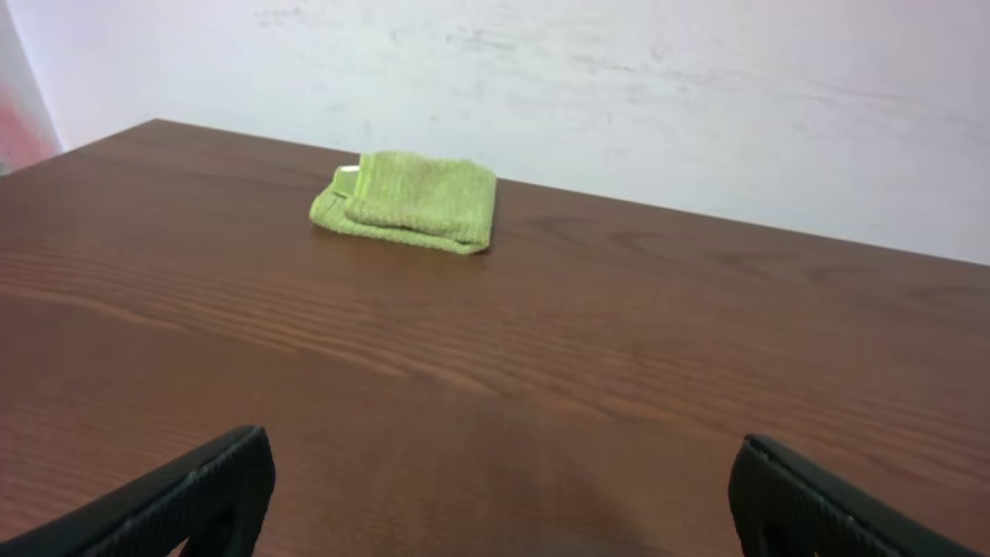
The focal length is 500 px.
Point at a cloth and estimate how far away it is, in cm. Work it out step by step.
Pixel: (413, 200)
Edge pixels: (327, 187), (492, 211)
Span in the image = √((492 - 327)² + (211 - 187)²) = 167 px
Actual span ≈ 16.3 cm
Depth = focal length × actual span / span in the image = 500 × 16.3 / 167 = 48.8 cm
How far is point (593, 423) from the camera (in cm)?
31.8
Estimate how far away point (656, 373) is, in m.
0.364
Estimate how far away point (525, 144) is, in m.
0.644
